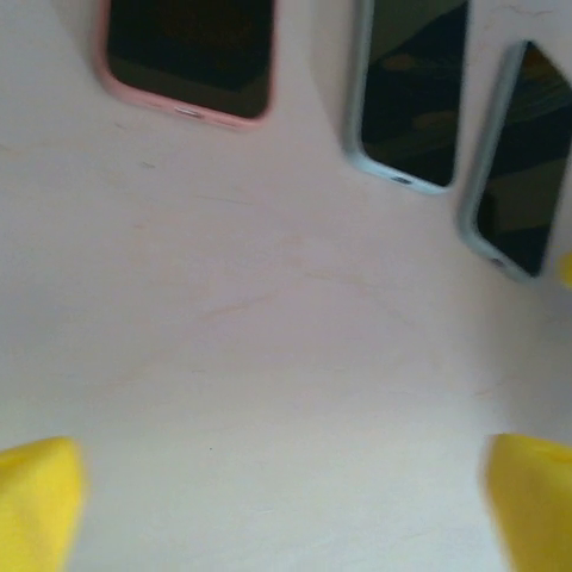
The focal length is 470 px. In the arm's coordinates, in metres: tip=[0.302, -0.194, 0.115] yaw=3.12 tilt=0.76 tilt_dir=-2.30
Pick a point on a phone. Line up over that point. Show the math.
Phone: pixel (191, 58)
Spot straight below the gripper: (147, 401)
Offset right in the picture ≈ 0.012 m
Offset up in the picture ≈ 0.135 m
Picture right, in the arm's axes = (cos(yaw), sin(yaw)) = (cos(3.12), sin(3.12)) = (-1.000, 0.022)
Picture up, in the arm's axes = (-sin(yaw), cos(yaw)) = (-0.022, -1.000)
Move = offset right × picture right + offset up × picture up = 0.012 × (-1.000, 0.022) + 0.135 × (-0.022, -1.000) = (-0.015, -0.135) m
New position = tip + move = (0.302, -0.194) + (-0.015, -0.135) = (0.287, -0.329) m
Length of the move = √((-0.015)² + (-0.135)²) = 0.136 m
Lined up before moving (within 0.02 m)? 0.136 ≥ 0.02, so no
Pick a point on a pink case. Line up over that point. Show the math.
Pink case: pixel (124, 92)
Spot straight below the gripper: (147, 401)
Offset right in the picture ≈ -0.013 m
Offset up in the picture ≈ 0.117 m
Picture right, in the arm's axes = (cos(yaw), sin(yaw)) = (cos(3.12), sin(3.12)) = (-1.000, 0.022)
Picture up, in the arm's axes = (-sin(yaw), cos(yaw)) = (-0.022, -1.000)
Move = offset right × picture right + offset up × picture up = -0.013 × (-1.000, 0.022) + 0.117 × (-0.022, -1.000) = (0.010, -0.117) m
New position = tip + move = (0.302, -0.194) + (0.010, -0.117) = (0.312, -0.311) m
Length of the move = √(0.010² + (-0.117)²) = 0.117 m
Lined up before moving (within 0.02 m)? 0.117 ≥ 0.02, so no
